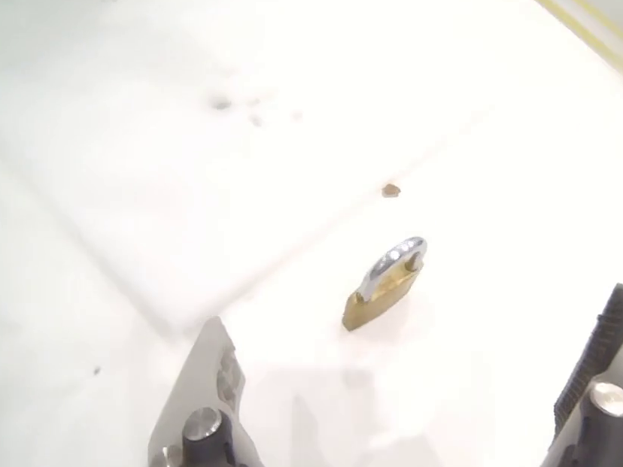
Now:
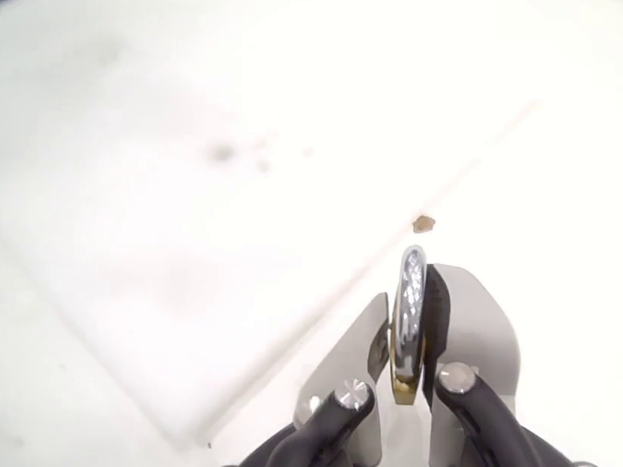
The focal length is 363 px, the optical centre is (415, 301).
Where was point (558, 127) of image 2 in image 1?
[505, 131]
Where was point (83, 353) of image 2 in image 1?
[80, 256]
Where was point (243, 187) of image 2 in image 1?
[235, 136]
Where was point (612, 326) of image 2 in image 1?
[528, 287]
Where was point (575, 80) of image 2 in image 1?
[523, 96]
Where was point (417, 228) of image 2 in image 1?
[385, 193]
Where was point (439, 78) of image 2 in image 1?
[413, 73]
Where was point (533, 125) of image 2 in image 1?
[485, 126]
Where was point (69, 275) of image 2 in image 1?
[66, 188]
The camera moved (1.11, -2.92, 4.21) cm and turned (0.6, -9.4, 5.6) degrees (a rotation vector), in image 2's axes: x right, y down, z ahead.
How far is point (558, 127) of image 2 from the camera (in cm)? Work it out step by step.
Same point in image 1: (505, 131)
Lens distortion: small
Corrected for the turn = (505, 131) rotated by (-0.6, 9.4, -5.6) degrees = (553, 115)
Shift in y = 115 − 127 = -12 px
Pixels from centre = 115 − 301 = -186 px
Depth = (focal length × move down − pixels from centre × move ahead) ÷ shift = (363 × (-2.92) − (-186) × 4.21) ÷ (-12) = (-1059.96 − (-783.06)) ÷ (-12) = -276.9 ÷ (-12) = 23.1 cm
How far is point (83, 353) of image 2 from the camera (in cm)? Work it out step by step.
Same point in image 1: (80, 256)
Lens distortion: too large to triangulate
Depth by eye ≈ 15.7 cm
